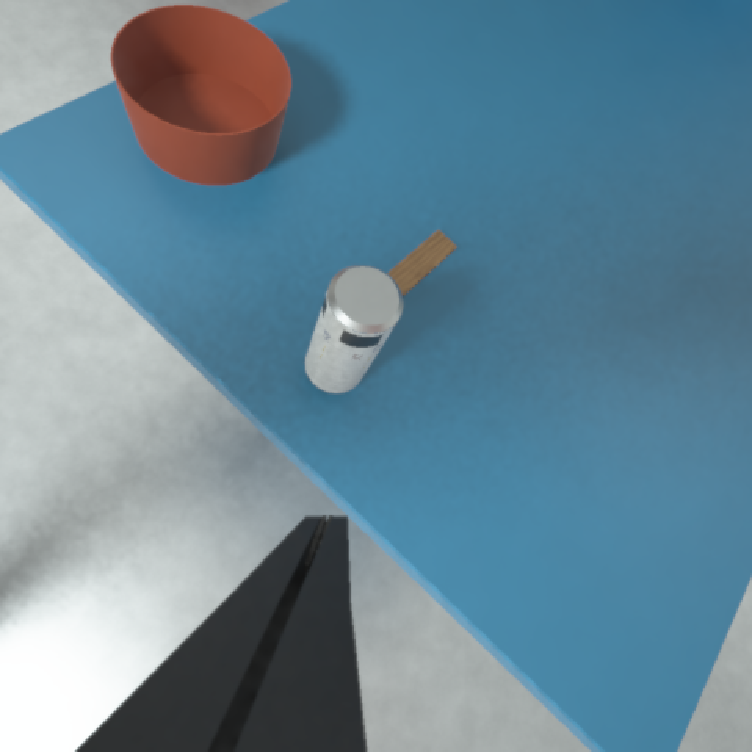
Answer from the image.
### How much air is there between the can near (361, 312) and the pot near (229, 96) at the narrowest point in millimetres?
175 mm

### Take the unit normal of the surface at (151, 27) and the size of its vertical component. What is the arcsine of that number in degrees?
5 deg

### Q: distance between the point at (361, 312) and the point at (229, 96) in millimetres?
343 mm

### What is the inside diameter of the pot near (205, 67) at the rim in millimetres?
145 mm

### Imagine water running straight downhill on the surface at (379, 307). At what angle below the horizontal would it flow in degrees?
0 deg

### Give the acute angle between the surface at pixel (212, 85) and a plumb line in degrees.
90 deg

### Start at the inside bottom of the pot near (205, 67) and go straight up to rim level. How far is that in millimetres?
66 mm

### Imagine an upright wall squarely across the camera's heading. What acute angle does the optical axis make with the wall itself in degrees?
25 deg

